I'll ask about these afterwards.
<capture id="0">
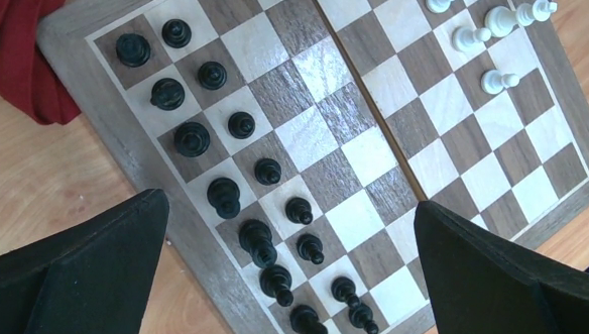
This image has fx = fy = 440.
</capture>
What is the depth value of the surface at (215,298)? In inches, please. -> 10.4 in
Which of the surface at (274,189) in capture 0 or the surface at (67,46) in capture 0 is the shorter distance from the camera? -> the surface at (67,46) in capture 0
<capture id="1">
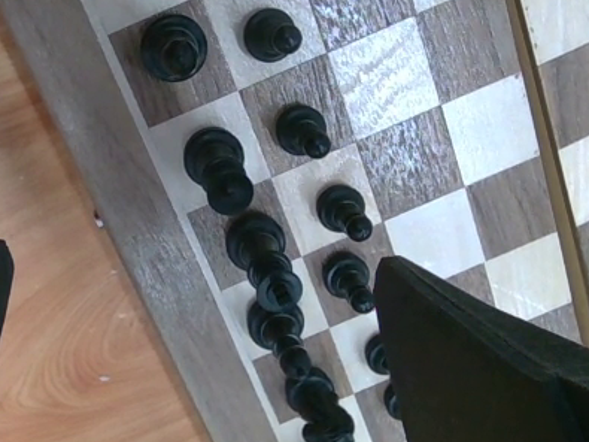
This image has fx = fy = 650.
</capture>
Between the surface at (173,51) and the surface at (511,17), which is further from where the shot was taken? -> the surface at (511,17)
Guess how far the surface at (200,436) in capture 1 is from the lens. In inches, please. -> 10.6 in
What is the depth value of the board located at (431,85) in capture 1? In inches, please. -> 8.3 in
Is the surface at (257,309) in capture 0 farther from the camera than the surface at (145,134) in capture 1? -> yes
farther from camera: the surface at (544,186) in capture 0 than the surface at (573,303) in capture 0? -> yes
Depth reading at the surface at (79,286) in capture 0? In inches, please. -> 3.6 in
